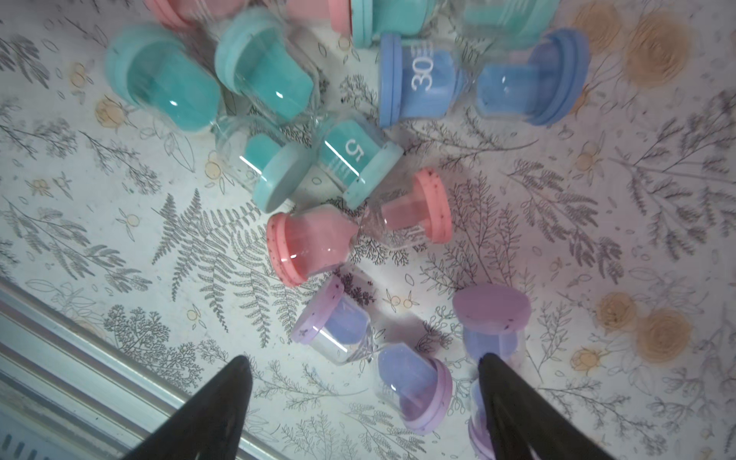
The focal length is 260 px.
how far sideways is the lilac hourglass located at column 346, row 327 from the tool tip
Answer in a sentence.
Compared with the fingertips, the lilac hourglass located at column 346, row 327 sits off to the side by 1.1 centimeters to the left.
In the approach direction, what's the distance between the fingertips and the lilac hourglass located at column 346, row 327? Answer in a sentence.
Projected onto the approach axis, the distance from the fingertips to the lilac hourglass located at column 346, row 327 comes to 4.9 centimeters.
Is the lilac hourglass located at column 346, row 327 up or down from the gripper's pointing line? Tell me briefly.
Go down.
